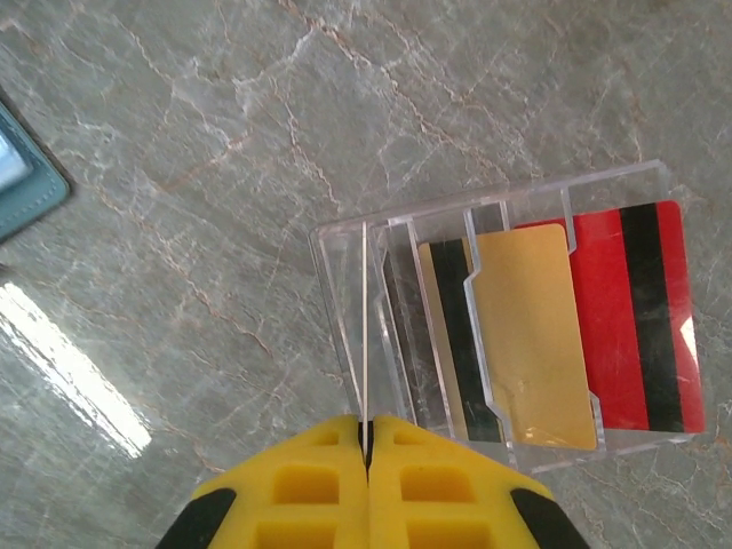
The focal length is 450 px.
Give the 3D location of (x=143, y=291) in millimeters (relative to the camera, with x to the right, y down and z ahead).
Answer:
(-92, 8, 181)

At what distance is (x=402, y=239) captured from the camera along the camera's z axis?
19.4cm

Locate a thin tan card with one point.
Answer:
(538,343)

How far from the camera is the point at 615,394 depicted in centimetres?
16.5

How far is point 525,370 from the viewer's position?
16.1cm

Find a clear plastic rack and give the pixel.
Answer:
[343,275]

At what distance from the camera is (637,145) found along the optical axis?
216 mm

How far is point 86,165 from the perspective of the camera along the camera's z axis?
0.172 meters

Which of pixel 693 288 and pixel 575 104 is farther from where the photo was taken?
pixel 693 288

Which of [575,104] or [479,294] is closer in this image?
[479,294]

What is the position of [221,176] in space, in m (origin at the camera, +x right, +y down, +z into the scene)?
(-0.061, -0.038, 0.182)

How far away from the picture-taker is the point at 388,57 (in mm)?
189

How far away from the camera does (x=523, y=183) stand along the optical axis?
0.681 feet

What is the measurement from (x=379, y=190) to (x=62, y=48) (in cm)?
13.2

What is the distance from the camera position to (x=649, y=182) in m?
0.220

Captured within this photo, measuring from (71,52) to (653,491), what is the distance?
0.344 metres

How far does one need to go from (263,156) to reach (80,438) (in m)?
0.139

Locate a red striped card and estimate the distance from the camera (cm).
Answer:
(677, 332), 15.8 cm

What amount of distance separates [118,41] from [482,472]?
0.634ft

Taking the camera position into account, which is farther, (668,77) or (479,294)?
(668,77)
